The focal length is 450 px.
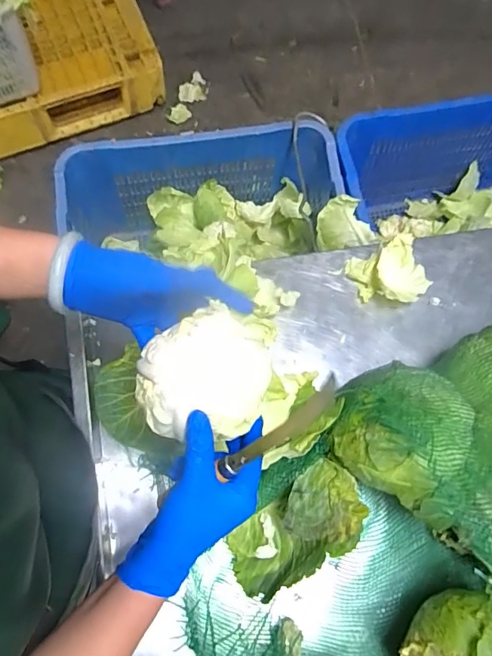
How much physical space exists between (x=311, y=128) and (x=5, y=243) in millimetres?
822

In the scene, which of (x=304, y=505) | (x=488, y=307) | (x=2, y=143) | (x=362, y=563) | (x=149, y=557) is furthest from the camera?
(x=2, y=143)

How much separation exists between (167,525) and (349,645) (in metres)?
0.33

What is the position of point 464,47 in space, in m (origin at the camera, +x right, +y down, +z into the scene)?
(0.905, -1.150, 2.151)

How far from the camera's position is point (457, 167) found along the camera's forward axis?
4.263 ft

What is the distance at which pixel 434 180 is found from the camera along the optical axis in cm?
131.9

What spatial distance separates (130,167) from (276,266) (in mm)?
541

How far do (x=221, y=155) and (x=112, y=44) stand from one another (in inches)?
36.04

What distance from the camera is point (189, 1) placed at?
1.96 metres

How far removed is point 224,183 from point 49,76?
2.912 feet

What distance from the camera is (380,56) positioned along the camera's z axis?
195.4 centimetres

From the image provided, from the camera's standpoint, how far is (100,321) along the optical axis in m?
0.65

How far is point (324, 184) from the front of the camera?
1.09 metres

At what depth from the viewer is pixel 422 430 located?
47.3cm

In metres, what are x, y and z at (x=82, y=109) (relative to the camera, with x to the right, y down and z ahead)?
(-0.588, -0.753, 1.690)

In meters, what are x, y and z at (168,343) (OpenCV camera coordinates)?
(-0.064, 0.015, 0.361)

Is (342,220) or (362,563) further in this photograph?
(342,220)

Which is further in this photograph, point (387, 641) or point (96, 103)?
point (96, 103)

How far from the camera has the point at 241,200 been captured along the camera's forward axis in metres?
1.20

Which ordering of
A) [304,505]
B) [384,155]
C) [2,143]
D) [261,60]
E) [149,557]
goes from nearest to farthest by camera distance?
[149,557]
[304,505]
[384,155]
[2,143]
[261,60]

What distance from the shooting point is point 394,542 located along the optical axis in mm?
563

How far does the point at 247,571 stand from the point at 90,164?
899mm

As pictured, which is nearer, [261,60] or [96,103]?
[96,103]
